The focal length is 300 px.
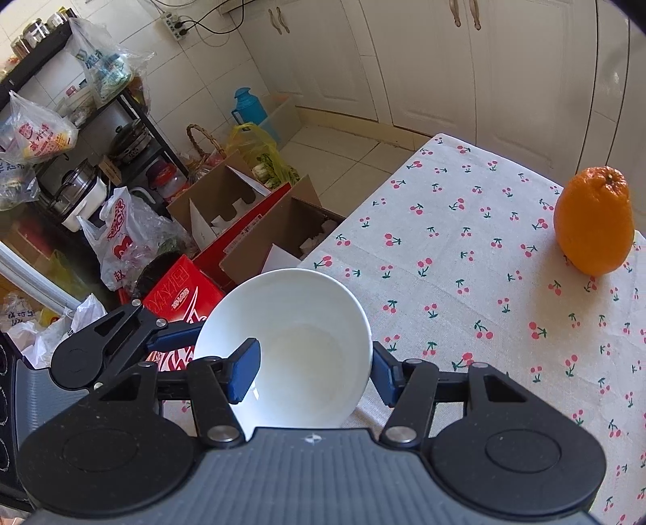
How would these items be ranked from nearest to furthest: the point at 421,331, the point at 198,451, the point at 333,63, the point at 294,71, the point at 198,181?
the point at 198,451 < the point at 421,331 < the point at 198,181 < the point at 333,63 < the point at 294,71

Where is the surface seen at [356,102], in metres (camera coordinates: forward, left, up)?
(1.152, -0.194, 0.767)

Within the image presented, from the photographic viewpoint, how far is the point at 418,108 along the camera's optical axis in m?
0.942

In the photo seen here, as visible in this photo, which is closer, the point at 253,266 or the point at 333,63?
the point at 253,266

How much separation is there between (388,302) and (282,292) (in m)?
0.105

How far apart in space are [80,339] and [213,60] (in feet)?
5.353

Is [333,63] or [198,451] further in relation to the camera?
[333,63]

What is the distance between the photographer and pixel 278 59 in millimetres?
1227

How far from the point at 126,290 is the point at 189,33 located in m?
1.278

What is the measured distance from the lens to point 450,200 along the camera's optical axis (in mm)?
269

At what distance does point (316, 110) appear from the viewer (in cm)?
138.8

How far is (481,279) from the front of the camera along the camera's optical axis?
221 millimetres

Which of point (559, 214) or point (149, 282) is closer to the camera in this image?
point (559, 214)

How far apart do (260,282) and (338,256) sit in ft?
0.404

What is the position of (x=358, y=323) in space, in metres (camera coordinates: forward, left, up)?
(0.141, -0.022, -0.022)

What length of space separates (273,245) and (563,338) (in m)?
0.624

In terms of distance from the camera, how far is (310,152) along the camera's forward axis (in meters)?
1.377

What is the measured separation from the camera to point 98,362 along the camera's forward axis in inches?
5.78

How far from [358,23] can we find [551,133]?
0.731m

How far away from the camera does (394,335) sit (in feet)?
0.733

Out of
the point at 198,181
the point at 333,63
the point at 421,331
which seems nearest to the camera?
the point at 421,331

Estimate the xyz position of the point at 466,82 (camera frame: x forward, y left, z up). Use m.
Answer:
(0.694, -0.475, 0.600)

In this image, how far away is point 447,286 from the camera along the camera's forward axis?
0.229 meters
